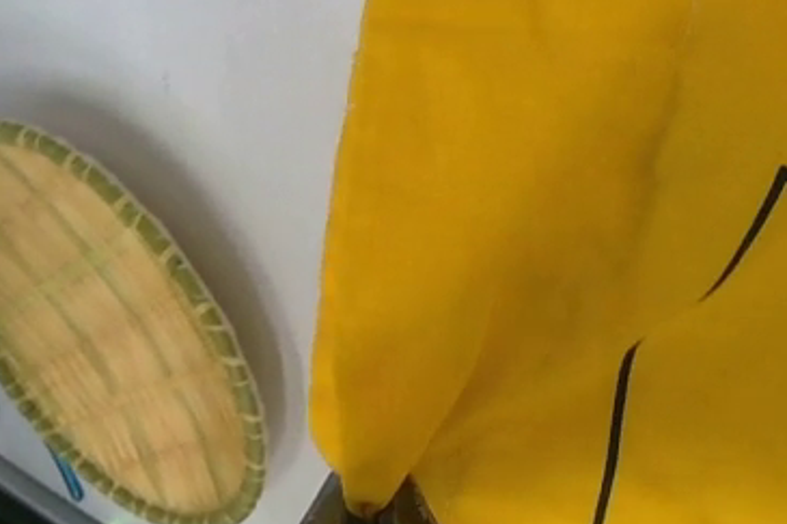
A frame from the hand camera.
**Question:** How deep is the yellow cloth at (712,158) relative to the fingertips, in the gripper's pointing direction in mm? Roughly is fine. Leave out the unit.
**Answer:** 52

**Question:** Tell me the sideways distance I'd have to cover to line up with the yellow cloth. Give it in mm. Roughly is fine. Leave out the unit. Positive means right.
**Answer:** 65

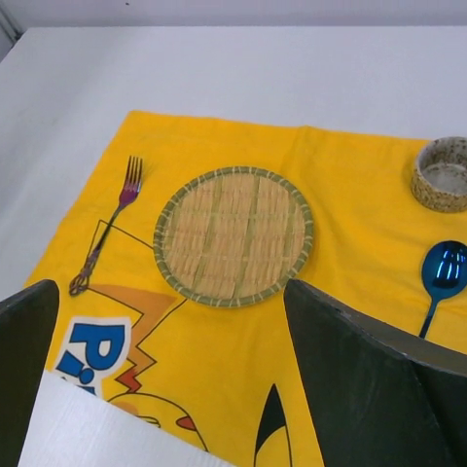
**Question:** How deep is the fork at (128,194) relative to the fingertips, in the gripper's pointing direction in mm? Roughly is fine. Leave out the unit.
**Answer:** 298

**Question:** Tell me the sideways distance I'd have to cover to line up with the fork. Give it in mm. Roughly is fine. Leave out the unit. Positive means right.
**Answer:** -64

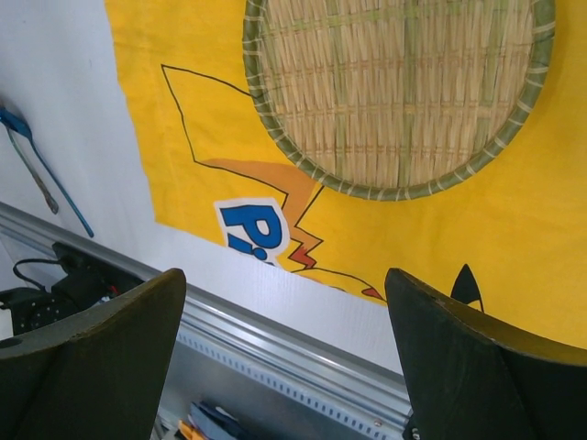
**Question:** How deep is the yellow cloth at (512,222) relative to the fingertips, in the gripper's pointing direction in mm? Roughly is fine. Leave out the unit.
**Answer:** 75

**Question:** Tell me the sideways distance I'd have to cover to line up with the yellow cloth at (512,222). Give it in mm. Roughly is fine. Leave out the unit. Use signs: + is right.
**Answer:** 153

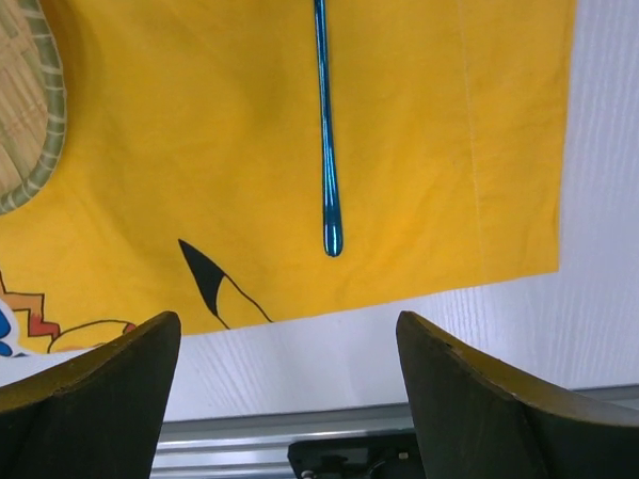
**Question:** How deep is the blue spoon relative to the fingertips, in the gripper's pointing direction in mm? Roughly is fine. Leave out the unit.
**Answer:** 87

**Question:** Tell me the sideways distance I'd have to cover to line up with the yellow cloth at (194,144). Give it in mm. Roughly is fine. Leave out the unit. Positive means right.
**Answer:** -51

